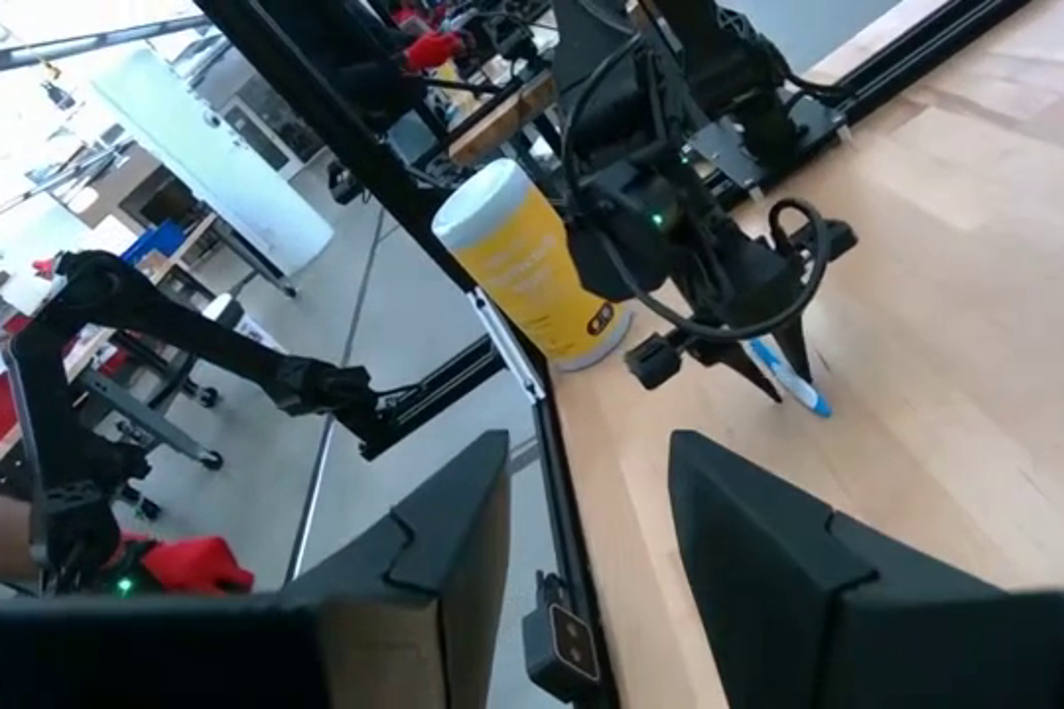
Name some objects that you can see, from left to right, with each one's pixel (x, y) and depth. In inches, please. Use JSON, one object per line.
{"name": "white cabinet", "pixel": [142, 91], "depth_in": 201.8}
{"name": "blue bin", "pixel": [166, 239], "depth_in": 202.9}
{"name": "yellow cylindrical canister", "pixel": [499, 225], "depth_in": 23.5}

